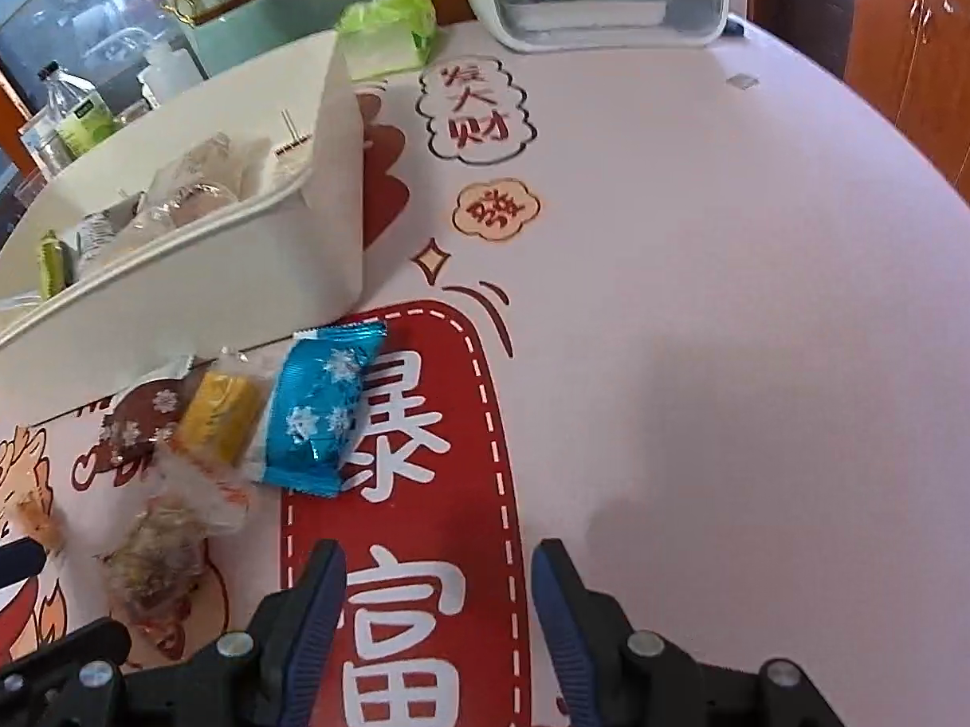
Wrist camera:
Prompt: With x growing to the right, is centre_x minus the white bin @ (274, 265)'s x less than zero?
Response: No

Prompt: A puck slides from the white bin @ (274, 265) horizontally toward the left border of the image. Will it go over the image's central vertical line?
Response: No

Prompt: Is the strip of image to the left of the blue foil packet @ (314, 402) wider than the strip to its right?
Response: No

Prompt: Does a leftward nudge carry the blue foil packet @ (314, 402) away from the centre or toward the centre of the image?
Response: Away from the centre

